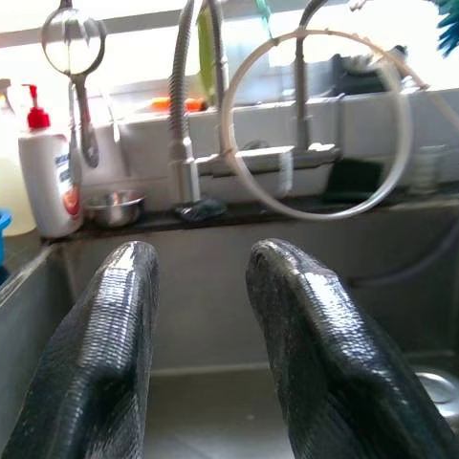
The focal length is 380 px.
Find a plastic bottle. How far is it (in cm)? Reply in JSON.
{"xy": [53, 186], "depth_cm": 47.4}
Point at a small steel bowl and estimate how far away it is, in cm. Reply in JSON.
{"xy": [116, 209], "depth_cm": 49.7}
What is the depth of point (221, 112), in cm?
45.8
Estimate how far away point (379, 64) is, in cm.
50.0
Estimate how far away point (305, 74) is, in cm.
45.1
